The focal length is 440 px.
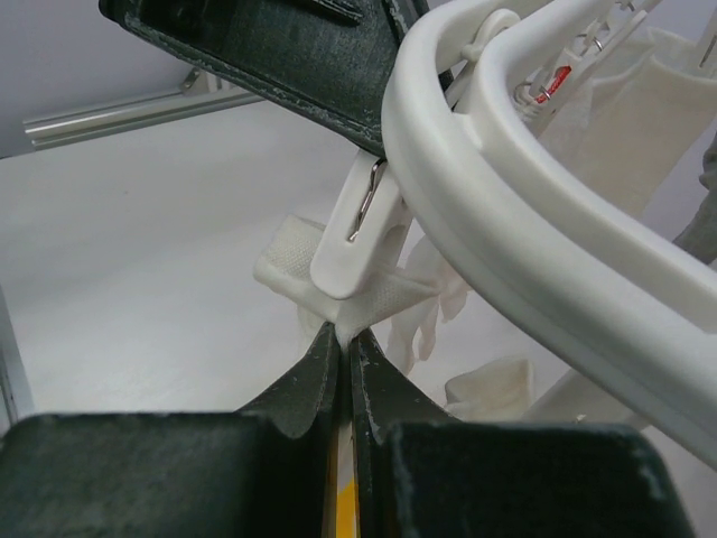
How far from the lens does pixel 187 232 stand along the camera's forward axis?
1.958 ft

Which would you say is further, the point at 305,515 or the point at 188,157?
the point at 188,157

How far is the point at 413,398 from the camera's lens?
0.279 feet

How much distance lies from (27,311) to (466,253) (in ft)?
1.898

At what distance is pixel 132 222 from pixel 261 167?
21.1cm

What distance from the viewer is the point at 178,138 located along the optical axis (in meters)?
0.714

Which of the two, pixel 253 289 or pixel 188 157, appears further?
pixel 188 157

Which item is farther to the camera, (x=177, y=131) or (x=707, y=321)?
(x=177, y=131)

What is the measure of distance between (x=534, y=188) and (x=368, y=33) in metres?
0.052

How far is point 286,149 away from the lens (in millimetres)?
737

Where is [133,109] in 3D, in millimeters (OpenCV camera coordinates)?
(-366, -266, 708)

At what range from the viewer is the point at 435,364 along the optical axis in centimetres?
52.7

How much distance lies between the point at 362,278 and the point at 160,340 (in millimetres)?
448

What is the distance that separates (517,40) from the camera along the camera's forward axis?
0.295ft

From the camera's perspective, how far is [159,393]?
0.459 meters

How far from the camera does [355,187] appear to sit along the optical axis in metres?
0.111

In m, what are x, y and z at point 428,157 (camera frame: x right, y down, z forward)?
(0.012, -0.019, 0.072)

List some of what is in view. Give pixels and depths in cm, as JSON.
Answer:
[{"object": "cream sock", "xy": [387, 300], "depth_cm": 13.1}]
